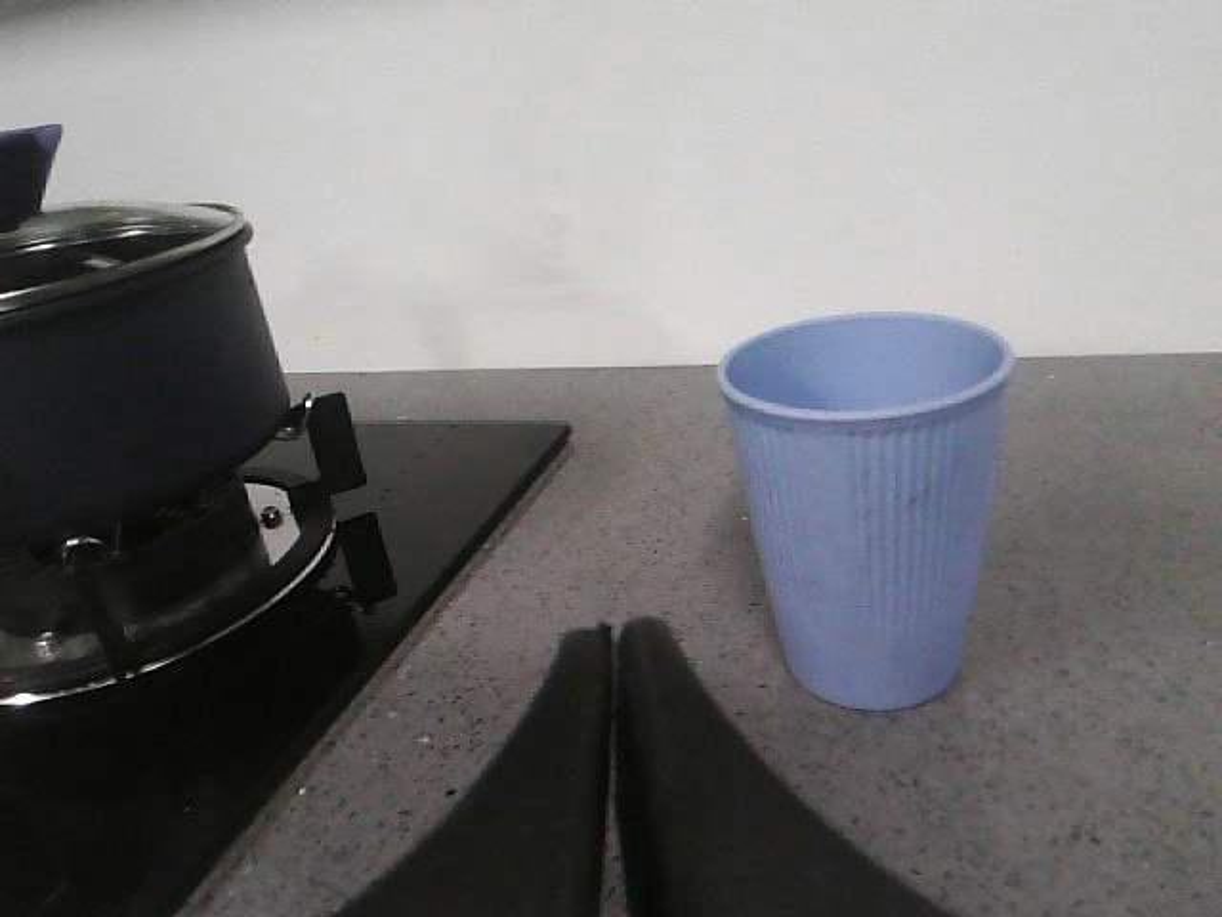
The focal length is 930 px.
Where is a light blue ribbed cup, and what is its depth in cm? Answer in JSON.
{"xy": [867, 415], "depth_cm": 23.3}
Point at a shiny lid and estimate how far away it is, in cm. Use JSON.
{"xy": [62, 253], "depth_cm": 36.8}
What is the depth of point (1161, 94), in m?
0.481
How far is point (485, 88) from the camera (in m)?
0.561
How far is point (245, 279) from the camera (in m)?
0.378
